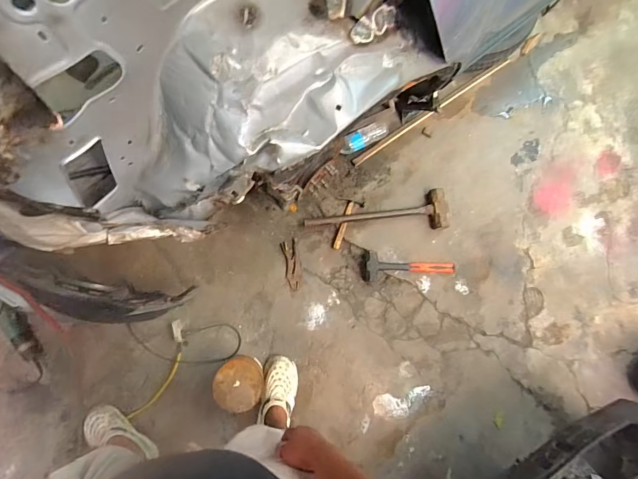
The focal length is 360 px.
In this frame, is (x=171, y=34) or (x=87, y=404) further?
(x=87, y=404)

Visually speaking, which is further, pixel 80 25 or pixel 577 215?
pixel 577 215

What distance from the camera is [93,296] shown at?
87.3cm

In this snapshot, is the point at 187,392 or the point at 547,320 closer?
the point at 187,392

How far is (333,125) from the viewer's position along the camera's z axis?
0.652m

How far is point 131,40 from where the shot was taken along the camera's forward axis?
0.488 meters

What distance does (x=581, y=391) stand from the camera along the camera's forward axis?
1552 mm

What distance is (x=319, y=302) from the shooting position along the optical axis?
1437mm

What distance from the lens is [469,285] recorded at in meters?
1.521

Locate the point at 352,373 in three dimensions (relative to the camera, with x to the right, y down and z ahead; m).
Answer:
(0.125, 0.515, 1.404)

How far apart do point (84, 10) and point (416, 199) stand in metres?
1.339

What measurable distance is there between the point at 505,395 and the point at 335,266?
33.59 inches

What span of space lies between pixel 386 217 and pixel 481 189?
418 millimetres

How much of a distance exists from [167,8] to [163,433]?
129.8 cm

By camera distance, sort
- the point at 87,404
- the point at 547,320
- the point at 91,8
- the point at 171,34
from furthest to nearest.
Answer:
the point at 547,320 → the point at 87,404 → the point at 171,34 → the point at 91,8

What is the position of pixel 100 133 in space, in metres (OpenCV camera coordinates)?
(-0.366, -0.176, 0.586)

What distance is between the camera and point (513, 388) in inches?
59.03

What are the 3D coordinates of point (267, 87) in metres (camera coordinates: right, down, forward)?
(-0.085, -0.243, 0.578)

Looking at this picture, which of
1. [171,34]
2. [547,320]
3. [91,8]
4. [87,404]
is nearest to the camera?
[91,8]

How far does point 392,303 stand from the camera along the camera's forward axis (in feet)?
4.886

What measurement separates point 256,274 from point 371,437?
29.50 inches

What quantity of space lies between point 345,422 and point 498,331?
0.714 m

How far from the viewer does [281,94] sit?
599mm
